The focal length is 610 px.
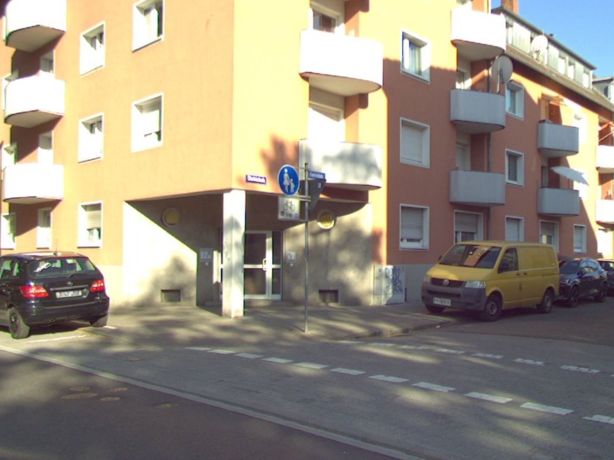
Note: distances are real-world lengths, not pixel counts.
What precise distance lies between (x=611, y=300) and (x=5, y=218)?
23804 mm

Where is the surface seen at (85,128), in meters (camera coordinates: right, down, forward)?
(-7.09, -3.17, 20.02)

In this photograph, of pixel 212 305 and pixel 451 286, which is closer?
pixel 451 286

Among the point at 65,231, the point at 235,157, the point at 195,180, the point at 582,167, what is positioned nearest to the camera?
the point at 235,157

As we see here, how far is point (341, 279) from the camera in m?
17.5

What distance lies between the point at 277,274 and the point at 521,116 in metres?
13.4

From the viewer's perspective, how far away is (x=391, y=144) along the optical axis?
18.3 metres

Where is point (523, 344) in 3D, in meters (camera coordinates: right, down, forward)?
(3.82, 1.97, 10.45)

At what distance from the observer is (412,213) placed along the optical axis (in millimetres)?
19372

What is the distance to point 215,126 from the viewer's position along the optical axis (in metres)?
14.5

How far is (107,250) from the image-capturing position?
1830 cm

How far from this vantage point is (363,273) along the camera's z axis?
17.5m

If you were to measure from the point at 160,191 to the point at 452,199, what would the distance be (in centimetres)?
978

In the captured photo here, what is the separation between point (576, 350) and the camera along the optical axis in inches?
393

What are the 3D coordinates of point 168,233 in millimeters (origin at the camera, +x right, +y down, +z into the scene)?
(-3955, 83, 17631)

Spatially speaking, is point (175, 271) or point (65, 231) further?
point (65, 231)

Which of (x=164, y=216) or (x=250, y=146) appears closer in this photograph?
(x=250, y=146)

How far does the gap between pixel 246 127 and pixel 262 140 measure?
1.75ft

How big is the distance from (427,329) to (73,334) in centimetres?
753

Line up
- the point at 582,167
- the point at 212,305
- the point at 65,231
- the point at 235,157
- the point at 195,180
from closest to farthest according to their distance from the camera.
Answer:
1. the point at 235,157
2. the point at 195,180
3. the point at 212,305
4. the point at 65,231
5. the point at 582,167

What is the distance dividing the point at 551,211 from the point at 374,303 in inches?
473

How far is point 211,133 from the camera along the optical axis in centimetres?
1460

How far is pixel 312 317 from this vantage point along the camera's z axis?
14.8 m
